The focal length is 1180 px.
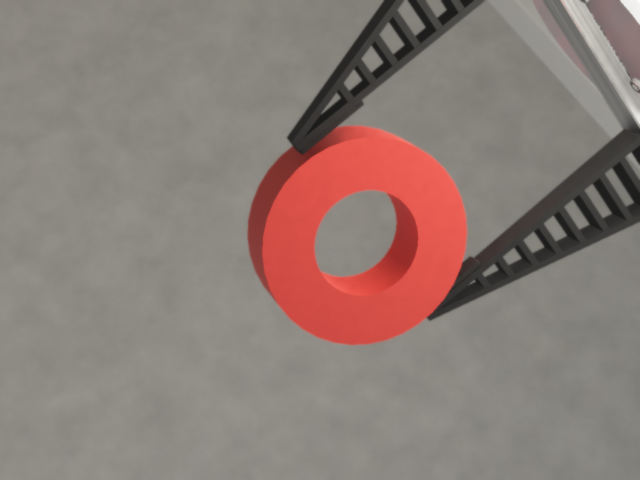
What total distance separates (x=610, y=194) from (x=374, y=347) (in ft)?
4.127

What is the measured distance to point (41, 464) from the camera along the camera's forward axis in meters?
1.519

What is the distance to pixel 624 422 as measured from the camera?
1572 mm

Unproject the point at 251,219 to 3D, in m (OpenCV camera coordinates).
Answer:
(-0.020, -0.006, 0.348)

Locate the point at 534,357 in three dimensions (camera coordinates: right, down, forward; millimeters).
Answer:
(294, 161, 1615)

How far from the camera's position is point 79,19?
1.887 m

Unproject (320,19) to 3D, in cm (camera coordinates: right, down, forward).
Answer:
(0.1, -35.6, 190.2)

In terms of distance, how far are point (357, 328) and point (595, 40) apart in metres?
0.111

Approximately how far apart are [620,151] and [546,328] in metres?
1.300

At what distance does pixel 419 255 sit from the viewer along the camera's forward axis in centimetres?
35.0

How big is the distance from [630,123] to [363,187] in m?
0.091

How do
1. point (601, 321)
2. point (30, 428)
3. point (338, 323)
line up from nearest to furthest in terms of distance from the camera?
point (338, 323)
point (30, 428)
point (601, 321)

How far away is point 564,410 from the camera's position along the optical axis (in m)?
1.578

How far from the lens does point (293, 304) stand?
342 millimetres

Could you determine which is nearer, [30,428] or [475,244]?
[30,428]

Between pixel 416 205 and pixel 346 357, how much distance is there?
1.273 metres

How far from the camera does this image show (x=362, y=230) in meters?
1.708

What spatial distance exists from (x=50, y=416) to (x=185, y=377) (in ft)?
0.602

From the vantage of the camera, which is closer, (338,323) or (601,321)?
(338,323)

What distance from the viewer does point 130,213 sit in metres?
1.710

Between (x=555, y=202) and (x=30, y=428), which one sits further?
(x=30, y=428)

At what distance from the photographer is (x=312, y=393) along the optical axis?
1579 mm

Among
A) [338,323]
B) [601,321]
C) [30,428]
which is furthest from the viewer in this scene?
[601,321]
